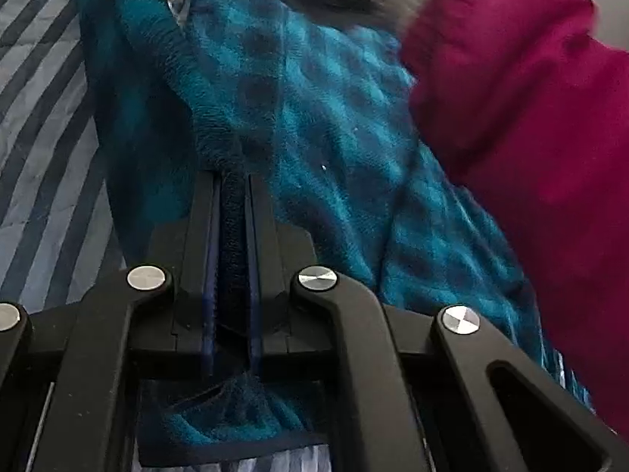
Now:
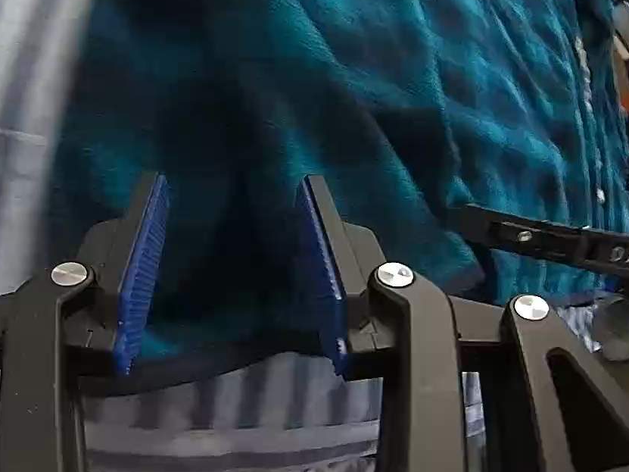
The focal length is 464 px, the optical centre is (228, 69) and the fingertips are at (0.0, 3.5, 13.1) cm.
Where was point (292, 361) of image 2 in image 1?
[288, 459]
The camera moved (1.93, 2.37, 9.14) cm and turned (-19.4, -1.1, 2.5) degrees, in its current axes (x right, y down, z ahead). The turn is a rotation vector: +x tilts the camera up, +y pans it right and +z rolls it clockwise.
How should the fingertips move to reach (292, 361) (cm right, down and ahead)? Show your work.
Same point in image 1: (288, 459)
Lens distortion: too large to triangulate
Depth by eye ≈ 15.8 cm
Right of the camera ≈ 2.5 cm
Down from the camera ≈ 11.6 cm
From the fingertips = (right, down, depth) - fingertips = (2.5, 11.6, 15.8) - (0.0, 3.5, 13.1) = (2.5, 8.1, 2.7) cm
Is that point where the fingertips would close? no
